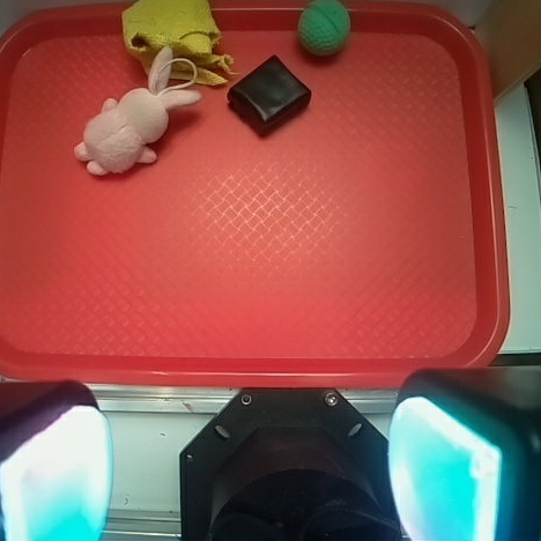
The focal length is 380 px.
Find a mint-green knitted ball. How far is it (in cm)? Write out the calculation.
Pixel: (324, 24)
Opposite edges: (297, 27), (350, 27)
Span in the image = 350 - 297 = 53 px
Real span: about 4.0 cm
Distance from the camera = focal length * real span / span in the image = 380 * 4.0 / 53 = 28.7 cm
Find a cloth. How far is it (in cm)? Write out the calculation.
Pixel: (171, 27)
Opposite edges: (138, 58), (218, 27)
Span in the image = sqrt((218 - 138)^2 + (58 - 27)^2) = 86 px
Real span: about 6.6 cm
Distance from the camera = focal length * real span / span in the image = 380 * 6.6 / 86 = 29.2 cm
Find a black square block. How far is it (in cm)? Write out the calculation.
Pixel: (271, 93)
Opposite edges: (244, 120), (292, 74)
Span in the image = sqrt((292 - 244)^2 + (120 - 74)^2) = 66 px
Real span: about 5.0 cm
Distance from the camera = focal length * real span / span in the image = 380 * 5.0 / 66 = 28.8 cm
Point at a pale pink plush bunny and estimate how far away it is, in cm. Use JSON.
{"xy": [125, 128], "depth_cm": 27.0}
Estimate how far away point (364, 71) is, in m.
0.30
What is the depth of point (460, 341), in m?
0.28
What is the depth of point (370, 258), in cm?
28.7
